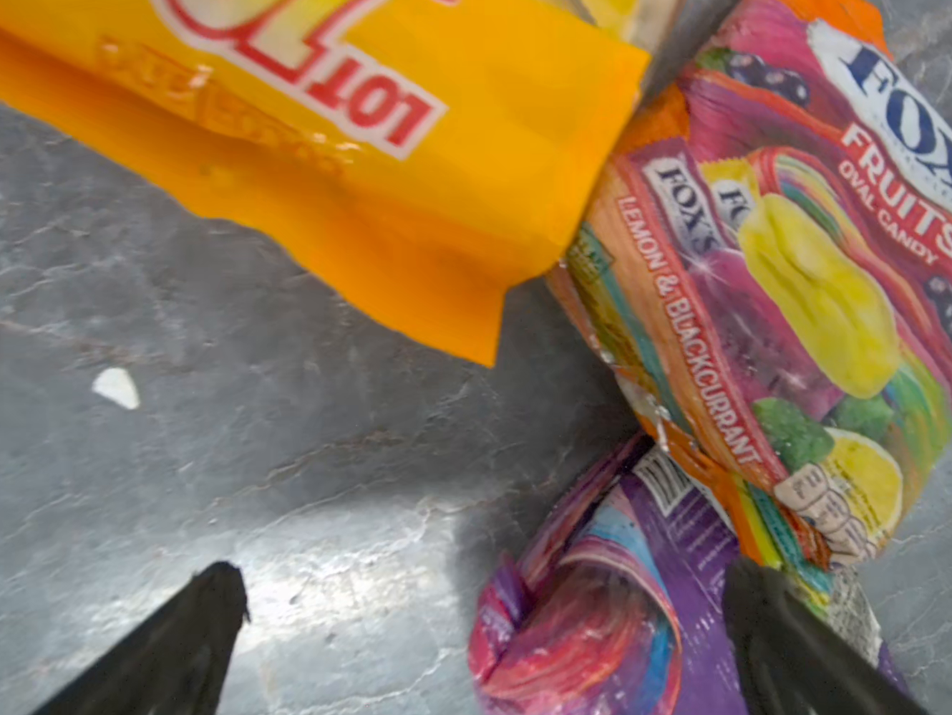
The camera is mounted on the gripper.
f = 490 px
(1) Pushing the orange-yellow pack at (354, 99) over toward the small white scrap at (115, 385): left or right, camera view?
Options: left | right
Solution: left
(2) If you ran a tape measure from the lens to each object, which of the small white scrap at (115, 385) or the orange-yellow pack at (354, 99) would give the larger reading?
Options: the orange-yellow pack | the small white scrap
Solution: the small white scrap
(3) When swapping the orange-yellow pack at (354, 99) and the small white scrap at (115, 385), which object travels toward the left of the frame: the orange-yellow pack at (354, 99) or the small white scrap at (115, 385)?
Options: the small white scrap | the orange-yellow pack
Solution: the orange-yellow pack
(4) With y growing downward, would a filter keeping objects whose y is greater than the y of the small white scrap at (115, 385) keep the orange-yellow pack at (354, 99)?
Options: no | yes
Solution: no
